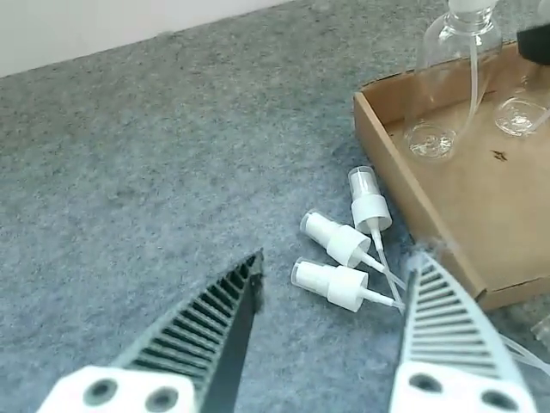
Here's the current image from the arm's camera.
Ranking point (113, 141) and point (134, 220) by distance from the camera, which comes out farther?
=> point (113, 141)
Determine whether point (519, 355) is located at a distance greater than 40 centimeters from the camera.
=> no
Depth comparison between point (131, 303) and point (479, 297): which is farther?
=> point (131, 303)
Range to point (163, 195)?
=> 29.1 centimeters
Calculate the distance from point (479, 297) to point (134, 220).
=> 22.4 centimeters
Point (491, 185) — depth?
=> 25.4 centimeters
